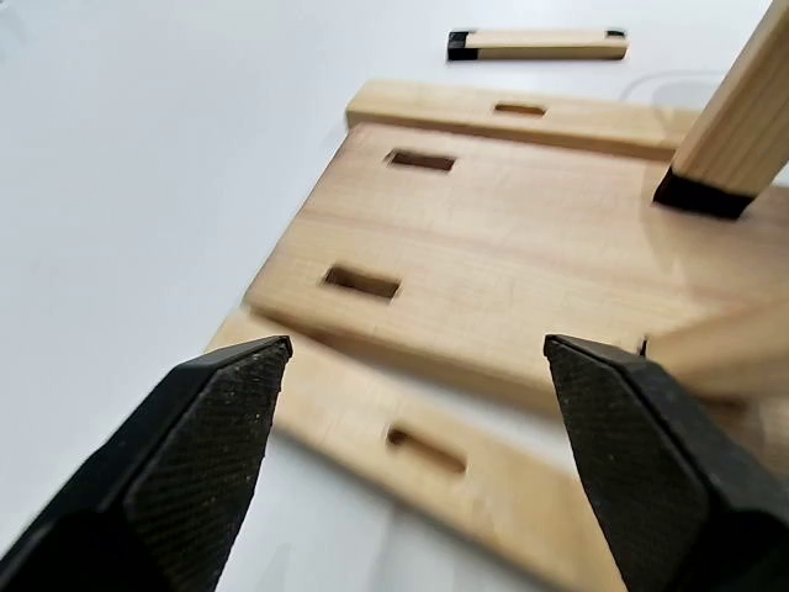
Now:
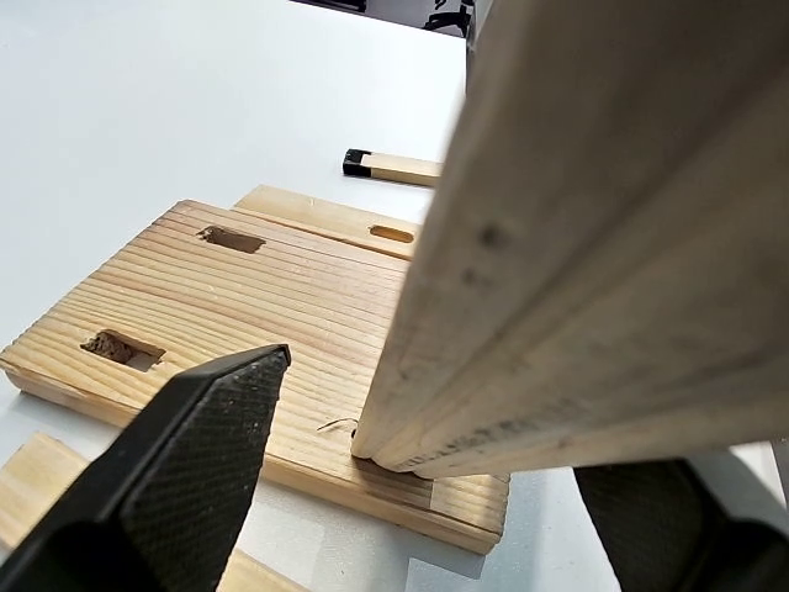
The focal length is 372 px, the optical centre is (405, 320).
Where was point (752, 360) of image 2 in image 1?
on the gripper
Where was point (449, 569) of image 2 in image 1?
hidden
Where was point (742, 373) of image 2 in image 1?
on the gripper
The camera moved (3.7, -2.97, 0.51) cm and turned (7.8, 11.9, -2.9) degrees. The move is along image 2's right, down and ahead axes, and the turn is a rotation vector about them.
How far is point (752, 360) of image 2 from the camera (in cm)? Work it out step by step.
In image 1: it moves with the camera, so can't triangulate
Estimated depth ≈ 3.6 cm
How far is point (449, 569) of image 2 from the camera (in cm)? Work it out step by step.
In image 1: hidden, so can't triangulate
Estimated depth ≈ 14.4 cm
